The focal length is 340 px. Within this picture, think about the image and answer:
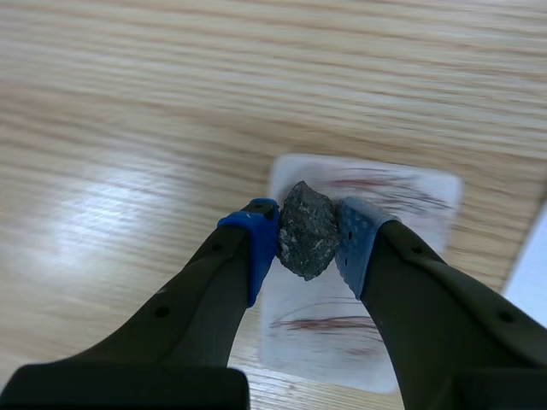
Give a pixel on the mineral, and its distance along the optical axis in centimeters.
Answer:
(307, 240), 12.9 centimeters

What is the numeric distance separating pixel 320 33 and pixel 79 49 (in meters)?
0.094

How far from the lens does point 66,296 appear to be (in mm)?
187

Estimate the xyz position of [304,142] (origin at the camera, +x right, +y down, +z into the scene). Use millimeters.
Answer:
(11, -26, 127)

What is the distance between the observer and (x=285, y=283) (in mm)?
135

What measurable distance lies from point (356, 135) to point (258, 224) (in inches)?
1.92

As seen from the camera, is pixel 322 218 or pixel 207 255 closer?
pixel 207 255

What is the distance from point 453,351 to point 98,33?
6.11 inches

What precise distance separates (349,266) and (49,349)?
0.654 ft

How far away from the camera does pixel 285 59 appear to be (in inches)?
4.62

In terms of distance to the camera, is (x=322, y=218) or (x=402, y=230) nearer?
(x=402, y=230)

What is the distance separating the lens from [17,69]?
5.48 inches

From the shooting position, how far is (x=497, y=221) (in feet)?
0.408

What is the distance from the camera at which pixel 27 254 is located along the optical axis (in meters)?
0.180

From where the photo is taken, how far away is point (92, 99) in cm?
13.8

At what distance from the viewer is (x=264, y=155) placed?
5.20 inches

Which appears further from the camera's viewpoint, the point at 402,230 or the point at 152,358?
the point at 402,230

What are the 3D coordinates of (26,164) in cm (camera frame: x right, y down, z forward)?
(-11.8, -2.2, 15.7)

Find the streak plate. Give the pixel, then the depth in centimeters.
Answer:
[409,201], 11.5 centimeters
